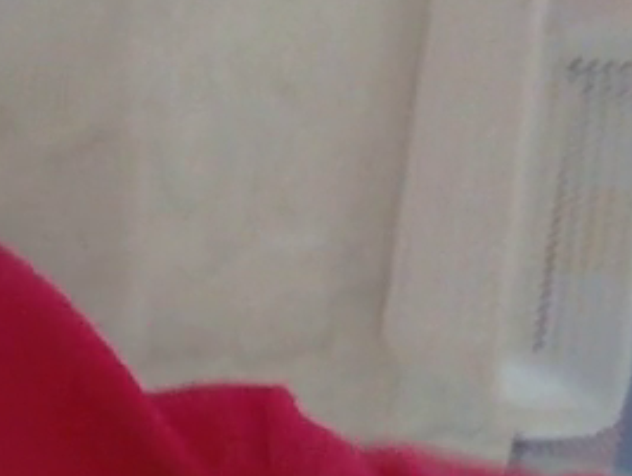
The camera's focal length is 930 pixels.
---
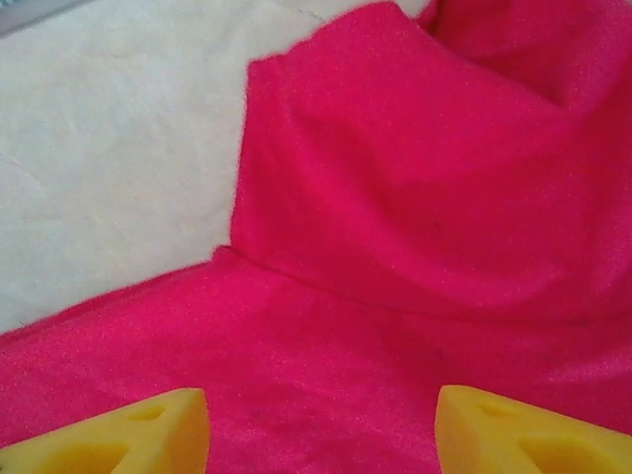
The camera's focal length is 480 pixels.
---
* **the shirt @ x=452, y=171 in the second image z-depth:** 20 centimetres
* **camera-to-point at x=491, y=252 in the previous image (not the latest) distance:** 55 centimetres
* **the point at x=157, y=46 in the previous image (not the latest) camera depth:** 45 centimetres
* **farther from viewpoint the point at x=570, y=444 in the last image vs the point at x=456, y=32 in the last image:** the point at x=456, y=32 in the last image
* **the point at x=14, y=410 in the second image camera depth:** 32 centimetres
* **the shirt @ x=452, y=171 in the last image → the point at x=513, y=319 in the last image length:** 6 centimetres
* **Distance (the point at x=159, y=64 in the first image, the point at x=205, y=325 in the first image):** 14 centimetres
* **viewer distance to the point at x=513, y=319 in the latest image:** 19 centimetres
